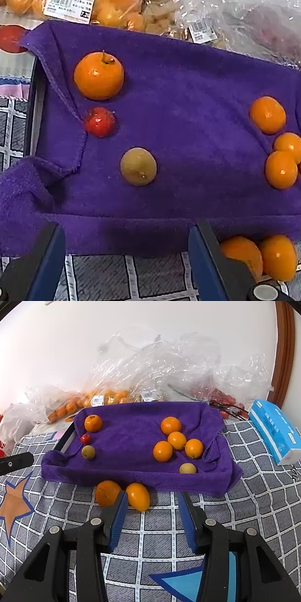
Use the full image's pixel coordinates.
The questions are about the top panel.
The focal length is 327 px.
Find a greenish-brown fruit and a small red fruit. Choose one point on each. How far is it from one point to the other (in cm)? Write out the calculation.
Greenish-brown fruit: pixel (138, 165), depth: about 23.4 cm
Small red fruit: pixel (99, 121), depth: about 25.3 cm
Offset in the image plane: about 4.5 cm
Depth offset = 25.3 - 23.4 = 1.9 cm
Straight-line distance = sqrt(offset in the image plane^2 + depth offset^2) = sqrt(4.5^2 + 1.9^2) = 4.9 cm
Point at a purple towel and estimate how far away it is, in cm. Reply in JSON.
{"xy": [186, 104], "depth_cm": 32.1}
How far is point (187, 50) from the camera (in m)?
0.335
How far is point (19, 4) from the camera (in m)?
0.337
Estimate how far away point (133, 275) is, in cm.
21.0
